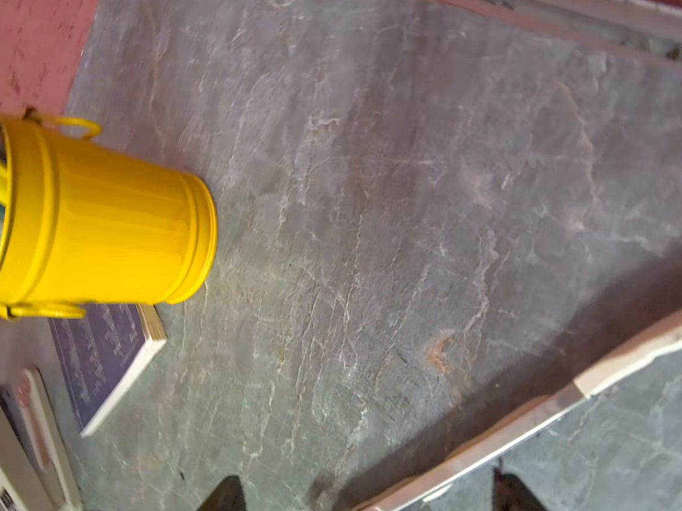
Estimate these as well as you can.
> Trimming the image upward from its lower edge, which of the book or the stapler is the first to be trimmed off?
the stapler
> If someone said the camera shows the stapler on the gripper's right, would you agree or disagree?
disagree
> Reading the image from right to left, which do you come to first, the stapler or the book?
the book
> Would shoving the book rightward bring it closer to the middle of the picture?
yes
